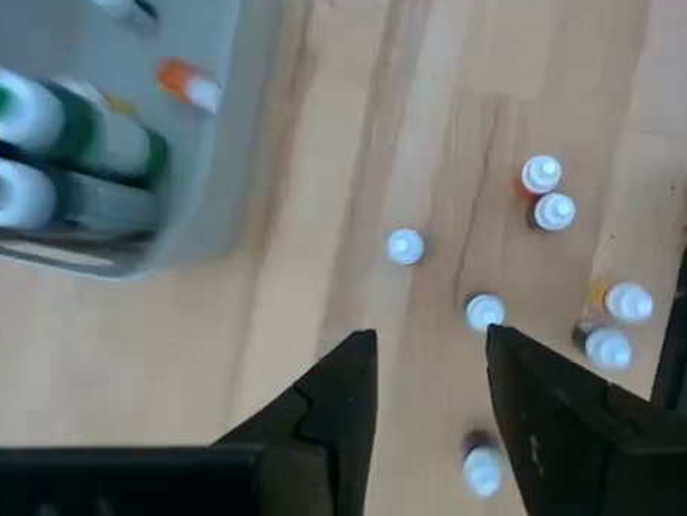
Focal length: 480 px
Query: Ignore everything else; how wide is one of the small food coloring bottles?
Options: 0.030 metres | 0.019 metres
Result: 0.019 metres
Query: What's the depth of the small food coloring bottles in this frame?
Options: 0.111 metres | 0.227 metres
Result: 0.227 metres
